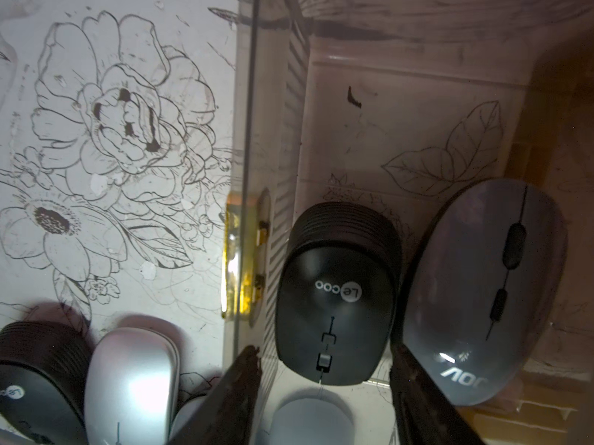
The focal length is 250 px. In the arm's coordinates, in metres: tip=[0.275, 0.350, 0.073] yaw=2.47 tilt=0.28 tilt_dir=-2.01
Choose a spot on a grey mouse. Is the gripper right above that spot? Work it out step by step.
Grey mouse: pixel (483, 277)
Where the gripper would land: (328, 332)
Error right in the picture ≈ 0.064 m
Error up in the picture ≈ 0.025 m
Picture right, in the arm's axes = (cos(yaw), sin(yaw)) = (cos(2.47), sin(2.47)) = (-0.783, 0.622)
Picture up, in the arm's axes = (-sin(yaw), cos(yaw)) = (-0.622, -0.783)
Move = error right * picture right + error up * picture up = 0.064 * (-0.783, 0.622) + 0.025 * (-0.622, -0.783) = (-0.066, 0.020) m
New position = tip + move = (0.275, 0.350) + (-0.066, 0.020) = (0.209, 0.370) m
Distance to move = sqrt((-0.066)^2 + 0.020^2) = 0.069 m
Lined up (within 0.02 m)? 0.069 >= 0.02, so no
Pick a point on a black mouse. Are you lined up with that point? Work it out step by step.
Black mouse: pixel (336, 294)
Where the gripper would land: (328, 332)
Error right in the picture ≈ 0.003 m
Error up in the picture ≈ 0.017 m
Picture right, in the arm's axes = (cos(yaw), sin(yaw)) = (cos(2.47), sin(2.47)) = (-0.783, 0.622)
Picture up, in the arm's axes = (-sin(yaw), cos(yaw)) = (-0.622, -0.783)
Move = error right * picture right + error up * picture up = 0.003 * (-0.783, 0.622) + 0.017 * (-0.622, -0.783) = (-0.013, -0.011) m
New position = tip + move = (0.275, 0.350) + (-0.013, -0.011) = (0.262, 0.339) m
Distance to move = sqrt((-0.013)^2 + (-0.011)^2) = 0.017 m
Lined up (within 0.02 m)? 0.017 < 0.02, so yes
